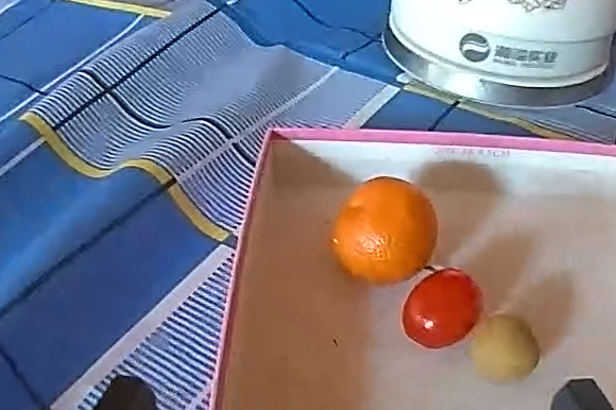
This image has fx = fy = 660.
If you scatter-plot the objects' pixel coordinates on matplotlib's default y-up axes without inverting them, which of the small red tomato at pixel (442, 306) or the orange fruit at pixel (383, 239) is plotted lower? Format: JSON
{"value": "the orange fruit"}
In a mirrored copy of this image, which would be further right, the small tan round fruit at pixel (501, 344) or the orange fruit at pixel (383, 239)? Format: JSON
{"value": "the orange fruit"}
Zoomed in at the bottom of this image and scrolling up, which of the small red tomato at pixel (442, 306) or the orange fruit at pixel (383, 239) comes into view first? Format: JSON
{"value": "the small red tomato"}
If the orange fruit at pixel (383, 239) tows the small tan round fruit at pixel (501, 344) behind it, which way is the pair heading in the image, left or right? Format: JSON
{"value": "left"}
